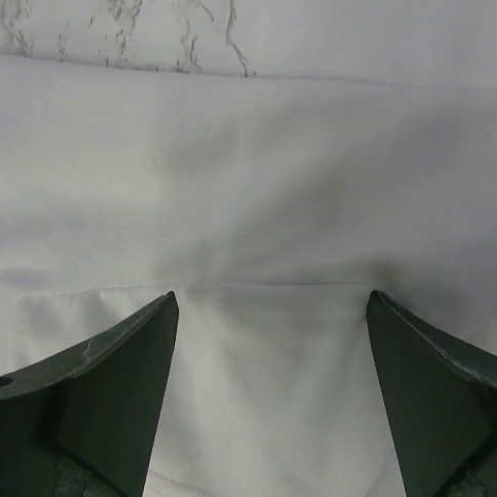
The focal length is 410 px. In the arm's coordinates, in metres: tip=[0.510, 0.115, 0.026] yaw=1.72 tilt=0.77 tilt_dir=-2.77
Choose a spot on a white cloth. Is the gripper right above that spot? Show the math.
White cloth: pixel (270, 201)
Spot straight below the gripper: (277, 299)
Offset right in the image ~ -0.002 m
Offset up in the image ~ 0.038 m
Image right, in the arm's axes = (cos(yaw), sin(yaw)) = (cos(1.72), sin(1.72)) = (-0.149, 0.989)
Image up, in the arm's axes = (-sin(yaw), cos(yaw)) = (-0.989, -0.149)
Move = offset right * image right + offset up * image up = -0.002 * (-0.149, 0.989) + 0.038 * (-0.989, -0.149) = (-0.037, -0.008) m
Target = tip + move = (0.510, 0.115) + (-0.037, -0.008) = (0.473, 0.107) m
Distance to move = sqrt((-0.037)**2 + (-0.008)**2) = 0.038 m
Lined up (within 0.02 m)? 0.038 >= 0.02, so no
